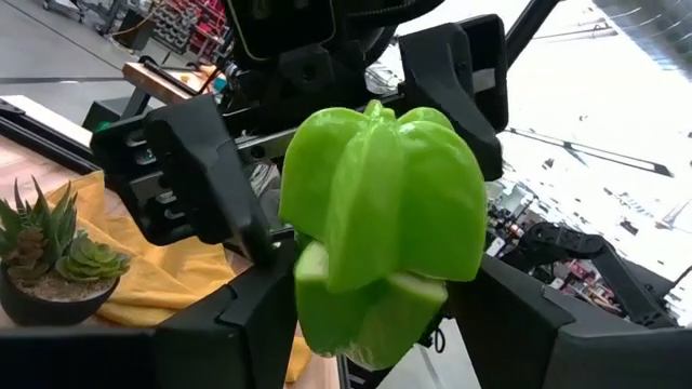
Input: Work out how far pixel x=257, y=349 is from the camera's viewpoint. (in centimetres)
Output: 6.6 centimetres.
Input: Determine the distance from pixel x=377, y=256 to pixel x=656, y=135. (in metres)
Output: 4.539 metres.
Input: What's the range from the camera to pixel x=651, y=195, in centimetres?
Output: 352.2 centimetres.
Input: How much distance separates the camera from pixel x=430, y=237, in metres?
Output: 0.078 metres.
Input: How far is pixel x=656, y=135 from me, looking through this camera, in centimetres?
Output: 340.5 centimetres.
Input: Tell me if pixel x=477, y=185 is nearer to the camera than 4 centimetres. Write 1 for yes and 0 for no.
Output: 0
